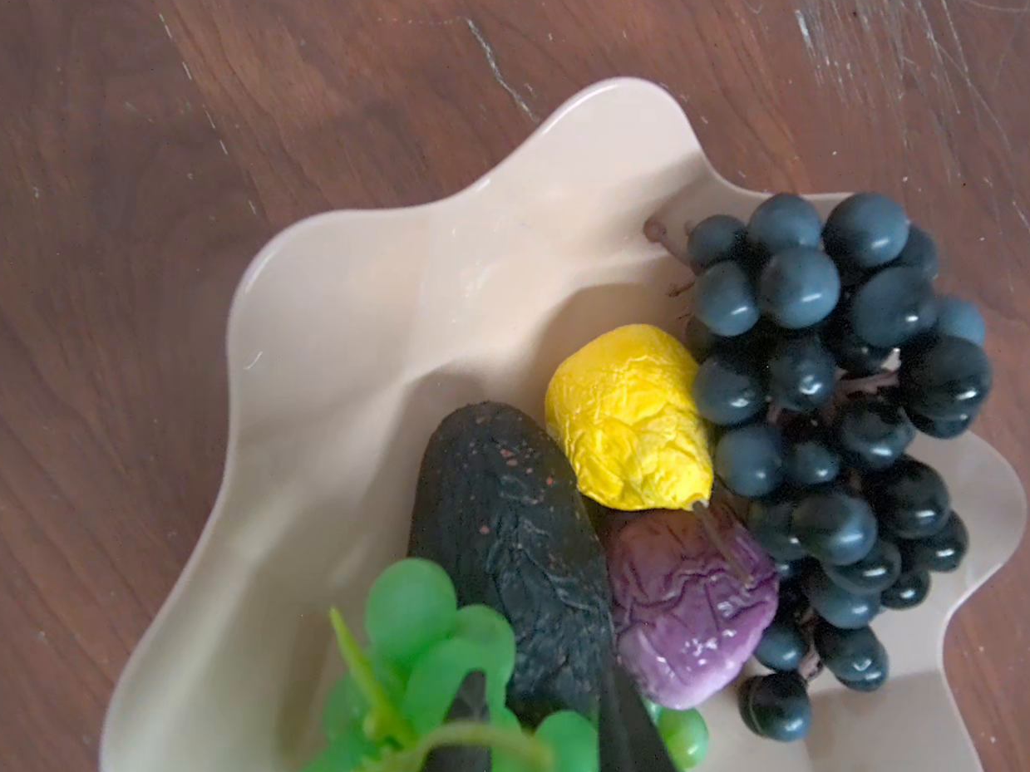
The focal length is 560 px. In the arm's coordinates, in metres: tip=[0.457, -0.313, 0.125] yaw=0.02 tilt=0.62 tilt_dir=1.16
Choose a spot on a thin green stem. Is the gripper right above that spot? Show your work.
Thin green stem: at (455, 738)
Going straight down, the gripper lands at: (507, 641)
Gap right in the image ≈ -0.017 m
Gap up in the image ≈ 0.003 m
Image right, in the arm's axes = (cos(yaw), sin(yaw)) = (cos(0.02), sin(0.02)) = (1.000, 0.020)
Image up, in the arm's axes = (-sin(yaw), cos(yaw)) = (-0.020, 1.000)
Move = gap right × image right + gap up × image up = -0.017 × (1.000, 0.020) + 0.003 × (-0.020, 1.000) = (-0.017, 0.003) m
Target = tip + move = (0.457, -0.313) + (-0.017, 0.003) = (0.440, -0.310) m
Distance to move = √((-0.017)² + 0.003²) = 0.017 m
Lined up (within 0.02 m)? 0.017 < 0.02, so yes
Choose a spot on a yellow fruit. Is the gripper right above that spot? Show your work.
Yellow fruit: at (627, 418)
Going straight down, the gripper lands at: (507, 641)
Gap right in the image ≈ 0.040 m
Gap up in the image ≈ 0.044 m
Image right, in the arm's axes = (cos(yaw), sin(yaw)) = (cos(0.02), sin(0.02)) = (1.000, 0.020)
Image up, in the arm's axes = (-sin(yaw), cos(yaw)) = (-0.020, 1.000)
Move = gap right × image right + gap up × image up = 0.040 × (1.000, 0.020) + 0.044 × (-0.020, 1.000) = (0.039, 0.045) m
Target = tip + move = (0.457, -0.313) + (0.039, 0.045) = (0.496, -0.268) m
Distance to move = √(0.039² + 0.045²) = 0.060 m
Lined up (within 0.02 m)? 0.060 ≥ 0.02, so no
